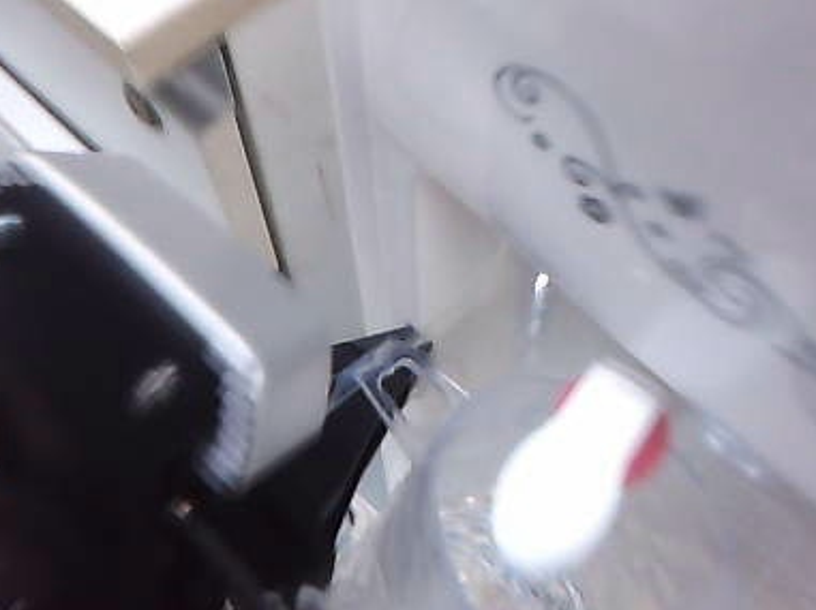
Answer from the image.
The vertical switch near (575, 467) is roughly 0.8 in across.
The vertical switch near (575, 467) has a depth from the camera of 7.3 in.
